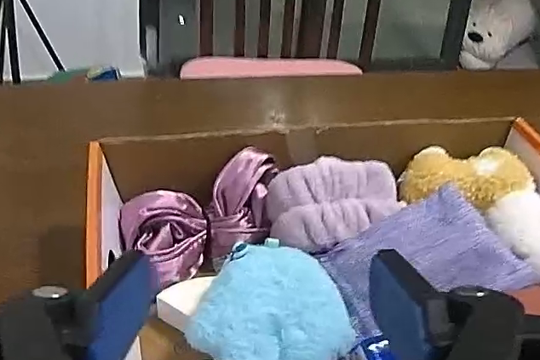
Which side of the yellow-and-white plush dog, right or left from the camera's view, is nearer to the blue fluffy plush for a hand to reach in? Left.
With pixel x increasing to the right, is the image centre's x minus the yellow-and-white plush dog's x-coordinate positive or negative? Negative.
Which is horizontally closer to the image's right edge, the purple satin scrunchie or the lilac fluffy headband? The lilac fluffy headband.
Suppose the lilac fluffy headband gets packed so it sits right over the purple satin scrunchie. In the photo, does the lilac fluffy headband move left or right? Left.
